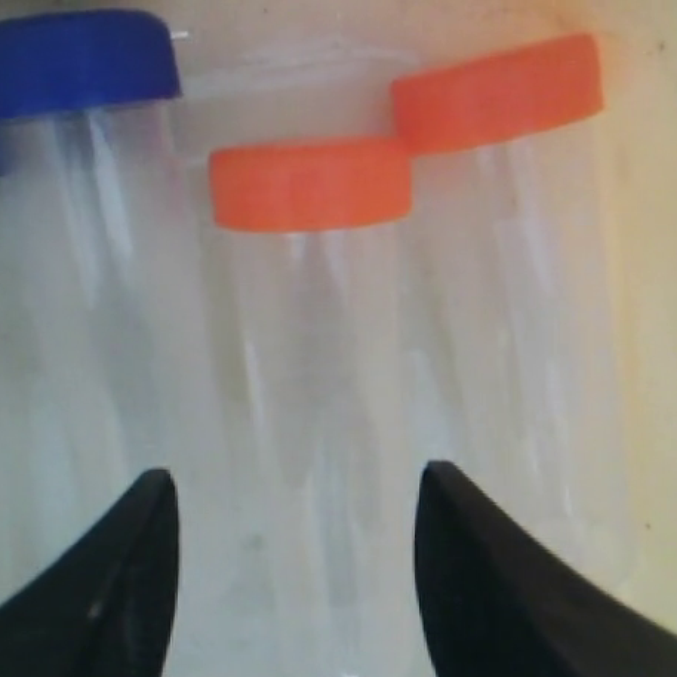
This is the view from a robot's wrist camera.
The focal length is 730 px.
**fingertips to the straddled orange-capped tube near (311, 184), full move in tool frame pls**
Right: 0.3 cm; up: 5.0 cm; forward: 2.8 cm.

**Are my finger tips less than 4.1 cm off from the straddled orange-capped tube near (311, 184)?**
No.

